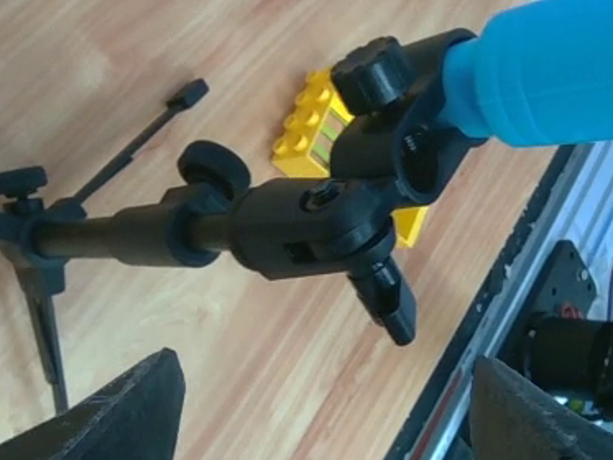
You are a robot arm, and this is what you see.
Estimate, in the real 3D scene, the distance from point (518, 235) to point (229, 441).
30 cm.
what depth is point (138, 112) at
36 cm.
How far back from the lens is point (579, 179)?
62 cm.
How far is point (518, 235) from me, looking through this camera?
57 cm.
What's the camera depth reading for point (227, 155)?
21 cm.
